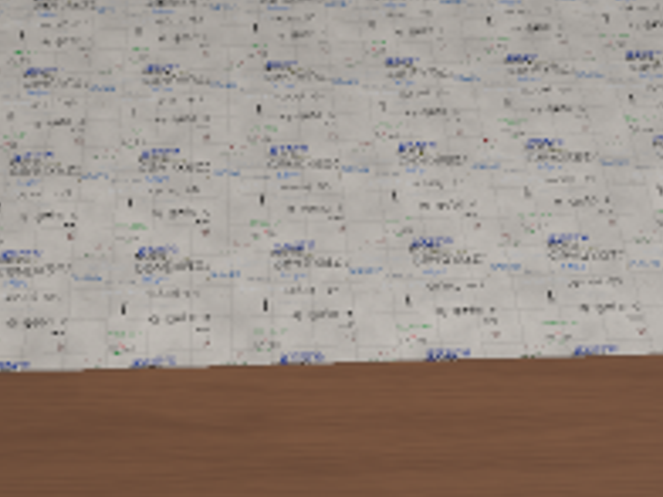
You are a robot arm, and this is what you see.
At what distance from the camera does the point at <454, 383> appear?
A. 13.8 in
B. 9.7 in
A. 13.8 in
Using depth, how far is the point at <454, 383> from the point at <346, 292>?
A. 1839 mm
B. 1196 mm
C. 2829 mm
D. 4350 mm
B. 1196 mm
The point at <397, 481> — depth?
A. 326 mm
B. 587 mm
A. 326 mm
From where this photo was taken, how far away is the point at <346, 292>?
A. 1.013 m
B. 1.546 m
B. 1.546 m
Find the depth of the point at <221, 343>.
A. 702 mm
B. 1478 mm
B. 1478 mm
